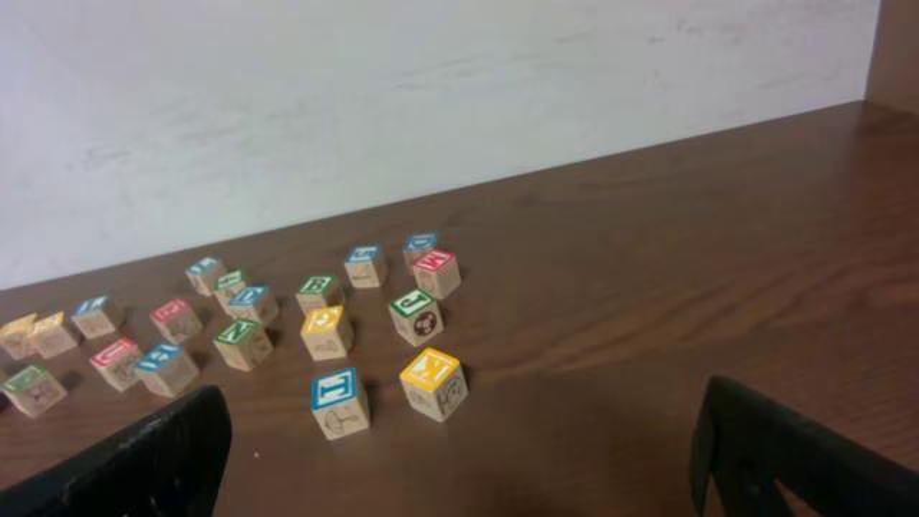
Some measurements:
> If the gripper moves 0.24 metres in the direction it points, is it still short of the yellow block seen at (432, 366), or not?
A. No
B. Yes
A
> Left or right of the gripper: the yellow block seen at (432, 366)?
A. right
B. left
B
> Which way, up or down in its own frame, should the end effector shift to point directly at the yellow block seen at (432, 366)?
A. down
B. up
A
